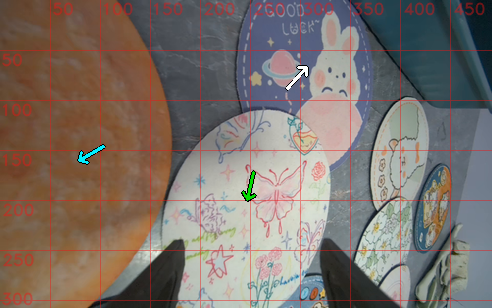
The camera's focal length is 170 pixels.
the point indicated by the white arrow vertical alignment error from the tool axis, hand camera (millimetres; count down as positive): -81
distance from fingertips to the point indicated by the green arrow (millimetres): 56
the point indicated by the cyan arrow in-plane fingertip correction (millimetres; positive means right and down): -89, -43
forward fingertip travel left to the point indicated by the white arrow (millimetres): 114
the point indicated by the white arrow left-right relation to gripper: right
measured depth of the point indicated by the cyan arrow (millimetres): 92
